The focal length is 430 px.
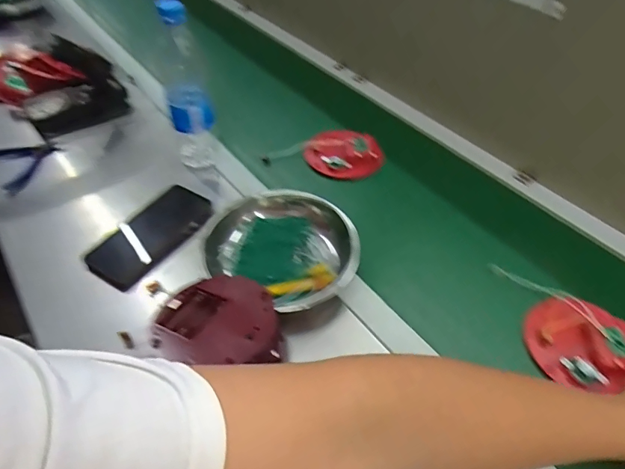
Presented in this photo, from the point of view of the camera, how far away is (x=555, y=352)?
0.456 m

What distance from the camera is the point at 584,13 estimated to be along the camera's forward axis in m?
0.519

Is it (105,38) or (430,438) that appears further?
(105,38)

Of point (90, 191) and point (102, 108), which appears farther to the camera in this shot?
point (90, 191)

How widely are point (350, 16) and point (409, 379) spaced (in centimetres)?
117.4

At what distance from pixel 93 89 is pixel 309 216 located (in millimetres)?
551

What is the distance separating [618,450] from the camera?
287 mm

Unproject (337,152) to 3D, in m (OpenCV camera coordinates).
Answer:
(0.040, -0.132, 0.687)

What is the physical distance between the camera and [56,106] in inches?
30.39

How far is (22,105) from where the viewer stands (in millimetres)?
805

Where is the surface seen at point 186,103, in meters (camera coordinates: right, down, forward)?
(-0.186, -0.193, 0.640)

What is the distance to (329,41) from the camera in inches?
50.88

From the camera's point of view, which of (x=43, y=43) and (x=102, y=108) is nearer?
(x=43, y=43)

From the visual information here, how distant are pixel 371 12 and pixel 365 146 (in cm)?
73.0

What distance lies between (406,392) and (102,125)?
69.8cm

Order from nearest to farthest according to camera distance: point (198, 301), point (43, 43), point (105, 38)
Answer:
point (198, 301)
point (43, 43)
point (105, 38)

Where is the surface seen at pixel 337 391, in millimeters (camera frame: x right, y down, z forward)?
(14, 87, 236)

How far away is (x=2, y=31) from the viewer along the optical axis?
44.84 inches

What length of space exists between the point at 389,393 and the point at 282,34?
92.5 centimetres

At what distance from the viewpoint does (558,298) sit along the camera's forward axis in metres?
0.487

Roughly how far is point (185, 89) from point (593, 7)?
0.546 m

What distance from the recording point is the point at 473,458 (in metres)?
0.264

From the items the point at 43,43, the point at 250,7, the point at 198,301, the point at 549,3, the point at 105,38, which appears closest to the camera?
the point at 198,301
